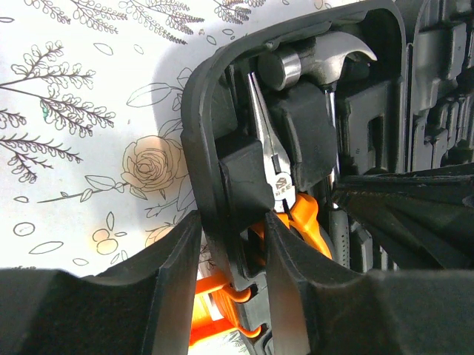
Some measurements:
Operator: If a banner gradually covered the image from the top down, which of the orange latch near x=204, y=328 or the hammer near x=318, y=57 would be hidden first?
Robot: the hammer
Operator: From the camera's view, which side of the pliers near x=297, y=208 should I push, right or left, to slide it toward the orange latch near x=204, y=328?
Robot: right
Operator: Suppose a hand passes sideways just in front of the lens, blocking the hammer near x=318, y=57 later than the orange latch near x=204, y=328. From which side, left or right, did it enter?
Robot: left
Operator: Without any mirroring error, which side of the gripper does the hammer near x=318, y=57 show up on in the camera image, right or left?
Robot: right
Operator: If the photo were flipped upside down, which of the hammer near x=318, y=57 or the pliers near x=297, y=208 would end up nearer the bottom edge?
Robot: the hammer
